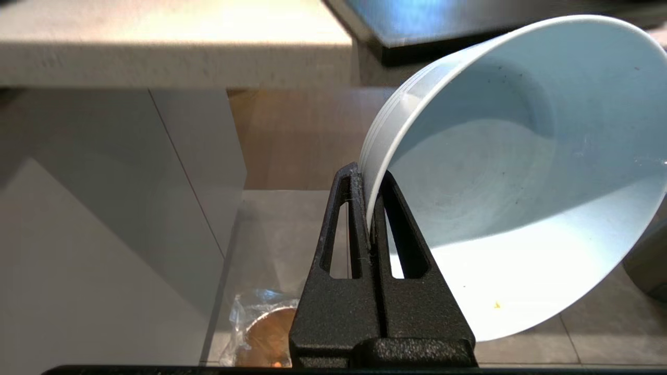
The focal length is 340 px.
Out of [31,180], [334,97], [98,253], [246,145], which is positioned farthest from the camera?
[334,97]

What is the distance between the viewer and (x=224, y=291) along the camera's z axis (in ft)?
3.258

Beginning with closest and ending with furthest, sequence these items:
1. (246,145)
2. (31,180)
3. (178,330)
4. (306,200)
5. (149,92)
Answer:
(31,180) → (149,92) → (178,330) → (306,200) → (246,145)

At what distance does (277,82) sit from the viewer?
0.907 feet

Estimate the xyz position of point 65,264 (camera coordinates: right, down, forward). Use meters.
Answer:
(-0.310, 0.082, 0.389)

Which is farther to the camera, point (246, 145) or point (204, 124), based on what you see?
point (246, 145)

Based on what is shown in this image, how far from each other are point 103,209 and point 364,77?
0.399 metres

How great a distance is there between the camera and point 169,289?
0.632m

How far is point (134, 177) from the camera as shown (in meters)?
0.518

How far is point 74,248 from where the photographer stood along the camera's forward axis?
1.315 ft

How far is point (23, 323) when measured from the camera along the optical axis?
338 mm

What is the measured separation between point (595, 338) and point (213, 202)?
1093mm

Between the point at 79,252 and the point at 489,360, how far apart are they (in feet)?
3.068

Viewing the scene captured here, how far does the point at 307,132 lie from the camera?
148.9 centimetres

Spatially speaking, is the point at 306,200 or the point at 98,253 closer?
the point at 98,253

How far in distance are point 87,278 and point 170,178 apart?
24.5 centimetres

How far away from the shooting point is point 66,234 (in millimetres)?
390

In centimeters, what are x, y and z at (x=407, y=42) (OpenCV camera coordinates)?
(4.8, -9.7, 21.6)

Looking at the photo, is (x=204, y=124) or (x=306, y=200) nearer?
(x=204, y=124)

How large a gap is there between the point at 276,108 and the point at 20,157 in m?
1.328

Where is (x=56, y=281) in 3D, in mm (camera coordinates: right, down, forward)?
(-311, 98, 376)

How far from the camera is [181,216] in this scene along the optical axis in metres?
0.680

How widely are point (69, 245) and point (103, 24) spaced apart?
0.855 ft
